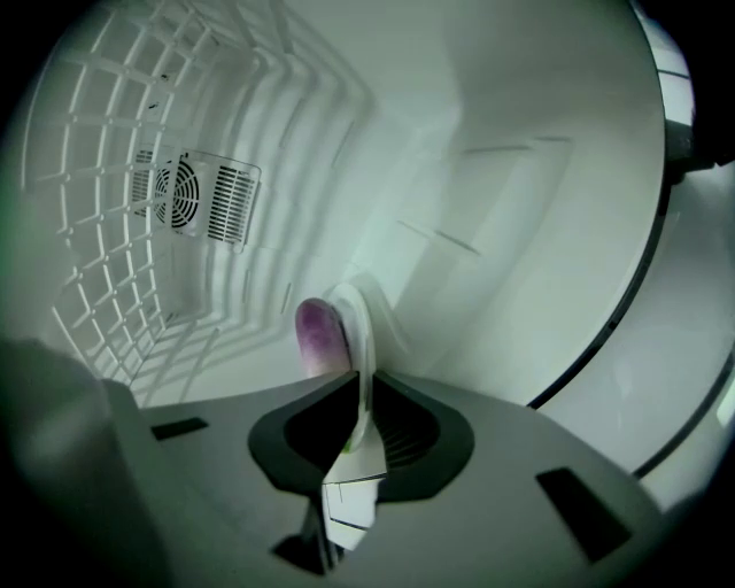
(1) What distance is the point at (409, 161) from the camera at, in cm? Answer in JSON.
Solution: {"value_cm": 15.9}
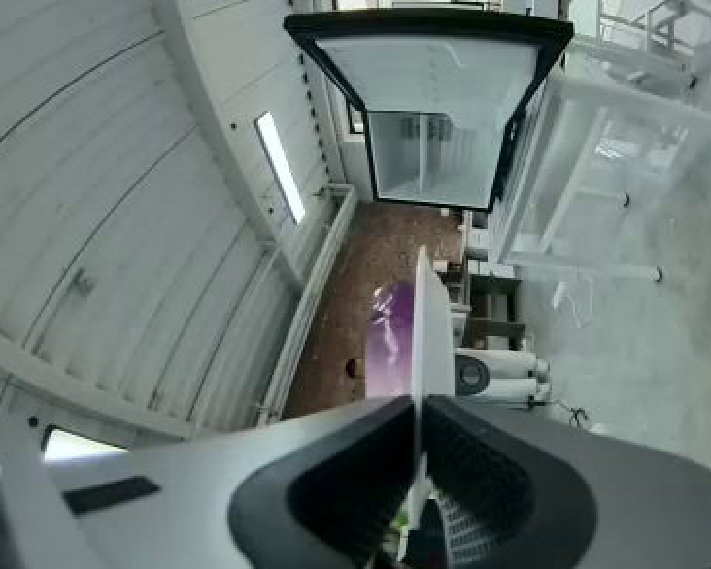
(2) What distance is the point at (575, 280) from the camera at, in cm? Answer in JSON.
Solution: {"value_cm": 169.7}
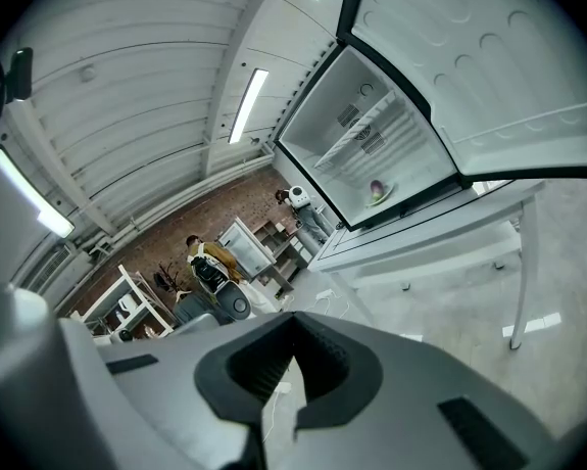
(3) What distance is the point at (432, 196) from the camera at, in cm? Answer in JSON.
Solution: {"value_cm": 36.2}
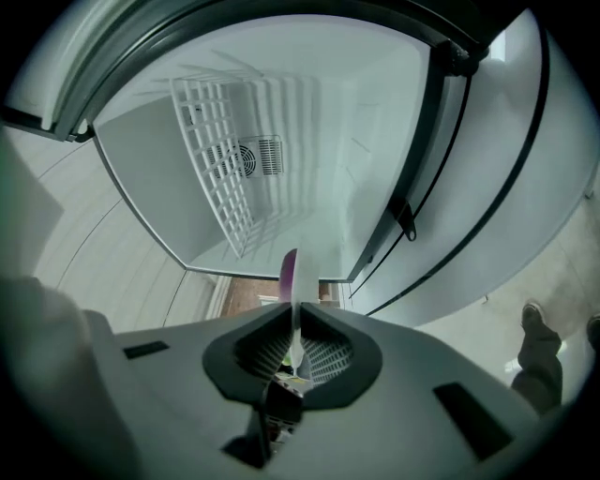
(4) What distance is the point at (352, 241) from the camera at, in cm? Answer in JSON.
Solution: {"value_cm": 25.8}
